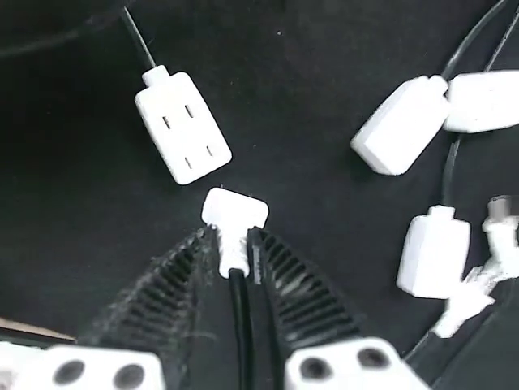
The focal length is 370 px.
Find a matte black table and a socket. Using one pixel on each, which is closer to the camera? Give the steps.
Matte black table: pixel (323, 48), depth ≈ 20.0 cm
Socket: pixel (182, 128), depth ≈ 17.2 cm
Depths: 17.2 < 20.0
Answer: socket
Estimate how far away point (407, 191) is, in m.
0.229
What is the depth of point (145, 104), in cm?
16.6
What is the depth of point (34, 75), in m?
0.172
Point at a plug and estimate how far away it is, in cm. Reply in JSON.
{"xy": [233, 215], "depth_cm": 14.0}
